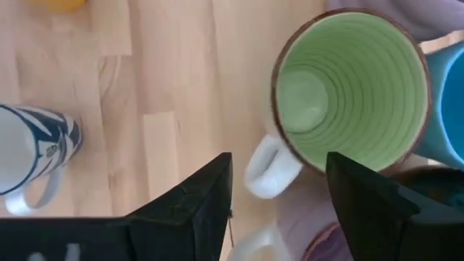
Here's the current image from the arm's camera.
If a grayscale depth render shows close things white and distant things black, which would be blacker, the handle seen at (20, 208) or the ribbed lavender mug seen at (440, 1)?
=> the handle
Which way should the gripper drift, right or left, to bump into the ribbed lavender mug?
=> right
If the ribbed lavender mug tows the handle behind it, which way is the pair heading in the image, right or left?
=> right
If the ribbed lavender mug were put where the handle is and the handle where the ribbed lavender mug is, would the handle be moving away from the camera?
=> no
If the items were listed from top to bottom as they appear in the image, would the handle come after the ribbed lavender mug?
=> yes
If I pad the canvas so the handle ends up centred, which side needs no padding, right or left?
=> right
